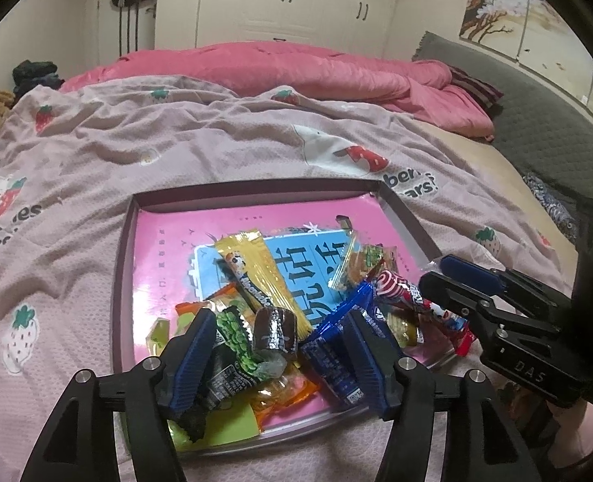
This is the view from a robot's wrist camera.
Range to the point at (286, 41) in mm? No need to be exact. 1894mm
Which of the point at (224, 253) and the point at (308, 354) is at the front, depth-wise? the point at (308, 354)
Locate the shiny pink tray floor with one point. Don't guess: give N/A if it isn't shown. (173, 255)
